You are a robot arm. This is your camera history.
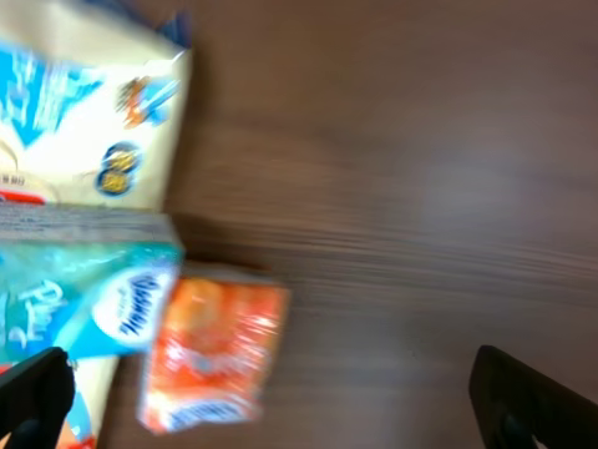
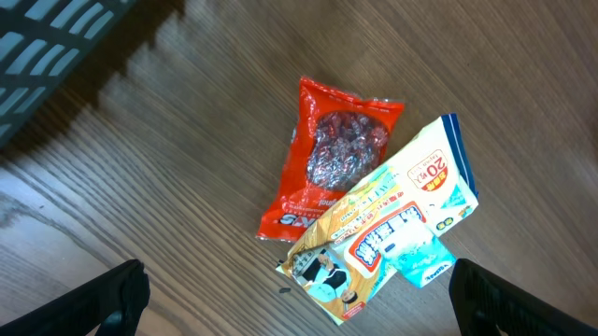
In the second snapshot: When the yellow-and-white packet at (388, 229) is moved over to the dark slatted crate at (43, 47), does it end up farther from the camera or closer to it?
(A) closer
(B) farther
A
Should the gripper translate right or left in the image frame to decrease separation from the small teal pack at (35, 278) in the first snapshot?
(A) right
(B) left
B
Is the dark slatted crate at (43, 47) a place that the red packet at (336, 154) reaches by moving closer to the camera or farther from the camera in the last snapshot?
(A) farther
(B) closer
B
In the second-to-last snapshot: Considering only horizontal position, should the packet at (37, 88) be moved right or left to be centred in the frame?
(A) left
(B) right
B
